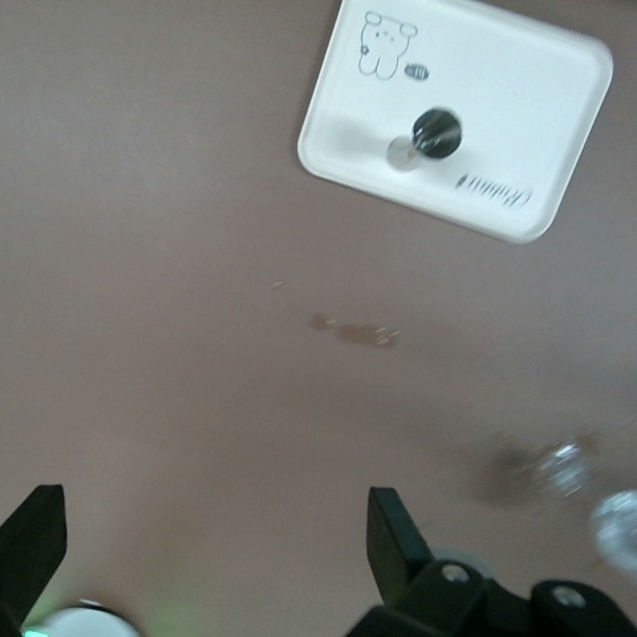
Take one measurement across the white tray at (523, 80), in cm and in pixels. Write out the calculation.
Physical span ≈ 30.9 cm
Opposite edges: (323, 64), (580, 149)
Span in the image = sqrt((580 - 323)^2 + (149 - 64)^2) = 271 px
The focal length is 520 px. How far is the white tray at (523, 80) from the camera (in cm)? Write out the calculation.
Depth = focal length * physical span / span in the image = 520 * 30.9 / 271 = 59.3 cm
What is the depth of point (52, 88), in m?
0.584
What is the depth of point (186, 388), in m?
0.650
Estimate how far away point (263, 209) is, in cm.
60.6
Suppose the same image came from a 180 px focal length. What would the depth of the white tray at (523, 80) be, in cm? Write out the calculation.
Depth = focal length * physical span / span in the image = 180 * 30.9 / 271 = 20.5 cm
